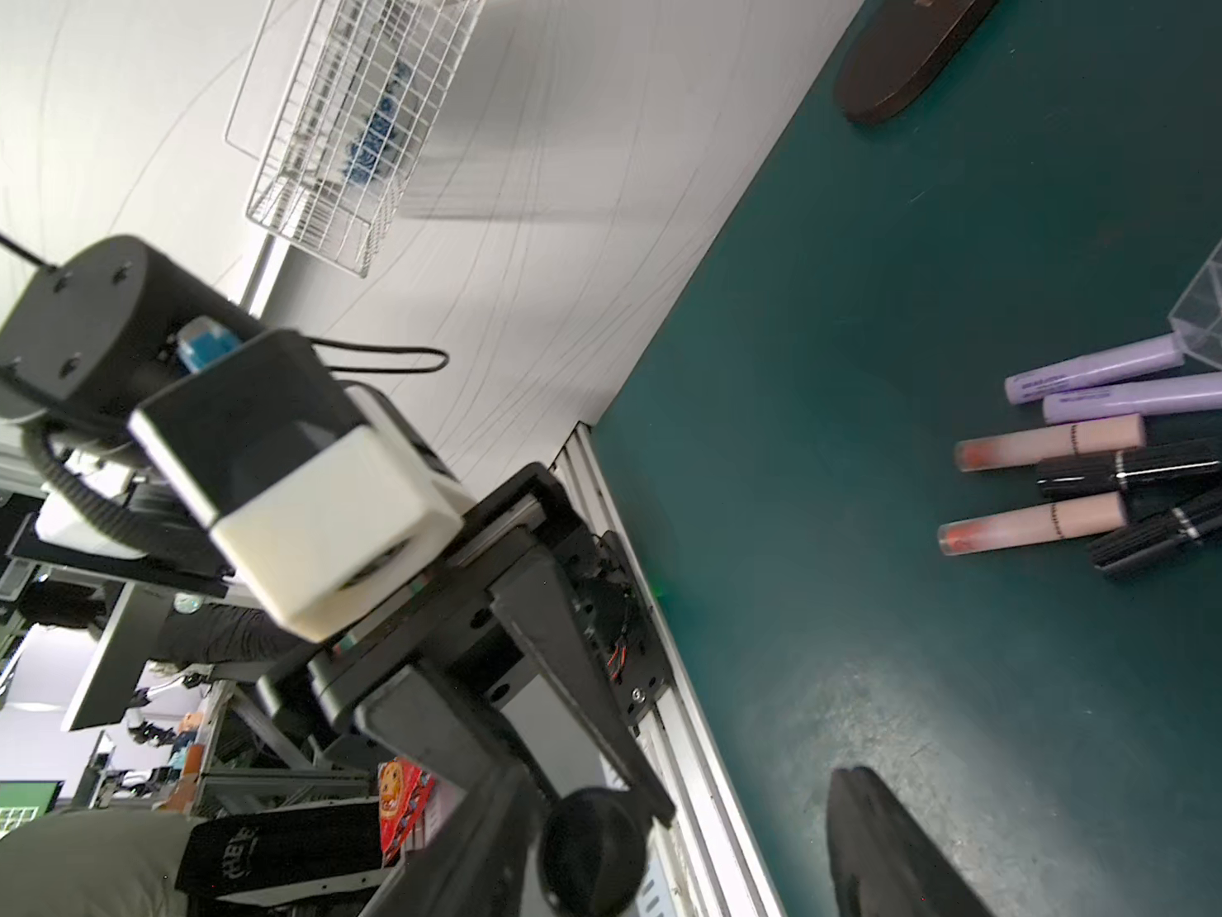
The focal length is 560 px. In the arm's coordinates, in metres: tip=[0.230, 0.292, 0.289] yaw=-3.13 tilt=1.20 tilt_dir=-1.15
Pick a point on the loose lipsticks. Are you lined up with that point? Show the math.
Loose lipsticks: at (1124, 468)
Spot straight below the gripper: (1089, 843)
Gap right in the image ≈ 0.072 m
Gap up in the image ≈ 0.154 m
Image right, in the arm's axes = (cos(yaw), sin(yaw)) = (cos(-3.13), sin(-3.13)) = (-1.000, -0.012)
Image up, in the arm's axes = (-sin(yaw), cos(yaw)) = (0.012, -1.000)
Move = gap right · image right + gap up · image up = 0.072 · (-1.000, -0.012) + 0.154 · (0.012, -1.000) = (-0.070, -0.155) m
Goal = tip + move = (0.230, 0.292) + (-0.070, -0.155) = (0.160, 0.137) m
Length of the move = √((-0.070)² + (-0.155)²) = 0.170 m
Lined up (within 0.02 m)? 0.170 ≥ 0.02, so no
